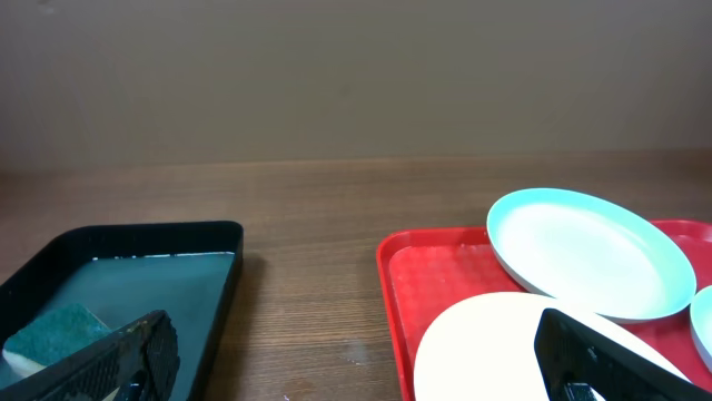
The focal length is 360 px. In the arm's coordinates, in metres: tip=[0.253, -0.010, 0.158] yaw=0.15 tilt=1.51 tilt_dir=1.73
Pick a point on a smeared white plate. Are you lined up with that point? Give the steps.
Smeared white plate: pixel (475, 358)
Spot straight below the gripper: below the image
Error right in the image: about 0.092 m
Error up in the image: about 0.116 m
Image right, in the arm's axes = (cos(yaw), sin(yaw)) = (cos(0.15), sin(0.15)) = (0.989, 0.149)
Image up, in the arm's axes = (-sin(yaw), cos(yaw)) = (-0.149, 0.989)
Move = error right * image right + error up * image up = 0.092 * (0.989, 0.149) + 0.116 * (-0.149, 0.989) = (0.074, 0.128) m
Target = tip + move = (0.253, -0.010) + (0.074, 0.128) = (0.327, 0.118) m
Length of the move = sqrt(0.074^2 + 0.128^2) = 0.148 m
Lined up (within 0.02 m)? 0.148 >= 0.02, so no
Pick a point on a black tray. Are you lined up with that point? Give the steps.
Black tray: pixel (102, 261)
Spot straight below the gripper: below the image
Error right in the image: about -0.268 m
Error up in the image: about 0.229 m
Image right, in the arm's axes = (cos(yaw), sin(yaw)) = (cos(0.15), sin(0.15)) = (0.989, 0.149)
Image up, in the arm's axes = (-sin(yaw), cos(yaw)) = (-0.149, 0.989)
Move = error right * image right + error up * image up = -0.268 * (0.989, 0.149) + 0.229 * (-0.149, 0.989) = (-0.299, 0.187) m
Target = tip + move = (0.253, -0.010) + (-0.299, 0.187) = (-0.046, 0.177) m
Length of the move = sqrt((-0.299)^2 + 0.187^2) = 0.353 m
Lined up (within 0.02 m)? 0.353 >= 0.02, so no
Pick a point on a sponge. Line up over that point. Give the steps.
Sponge: pixel (68, 328)
Spot straight below the gripper: below the image
Error right in the image: about -0.214 m
Error up in the image: about 0.116 m
Image right, in the arm's axes = (cos(yaw), sin(yaw)) = (cos(0.15), sin(0.15)) = (0.989, 0.149)
Image up, in the arm's axes = (-sin(yaw), cos(yaw)) = (-0.149, 0.989)
Move = error right * image right + error up * image up = -0.214 * (0.989, 0.149) + 0.116 * (-0.149, 0.989) = (-0.229, 0.083) m
Target = tip + move = (0.253, -0.010) + (-0.229, 0.083) = (0.024, 0.073) m
Length of the move = sqrt((-0.229)^2 + 0.083^2) = 0.244 m
Lined up before the move (within 0.02 m)? 0.244 >= 0.02, so no
